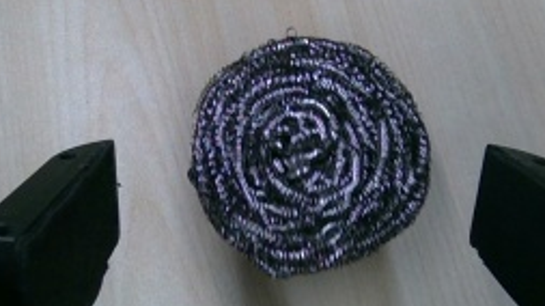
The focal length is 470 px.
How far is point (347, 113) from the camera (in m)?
0.107
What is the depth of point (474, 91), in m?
0.145
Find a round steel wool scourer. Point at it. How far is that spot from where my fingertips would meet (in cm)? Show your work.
Where the fingertips would meet: pixel (286, 158), depth ~ 11.2 cm
Round steel wool scourer: pixel (311, 167), depth ~ 10.4 cm
Forward = object depth - fingertip depth = 10.4 - 11.2 = -0.8 cm
Right of the fingertips ~ 0.5 cm
Down from the fingertips ~ 0.1 cm
Distance = sqrt(forward**2 + right**2 + down**2) = sqrt((-0.8)**2 + 0.5**2 + 0.1**2) = 0.9 cm
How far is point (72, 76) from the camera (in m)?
0.154
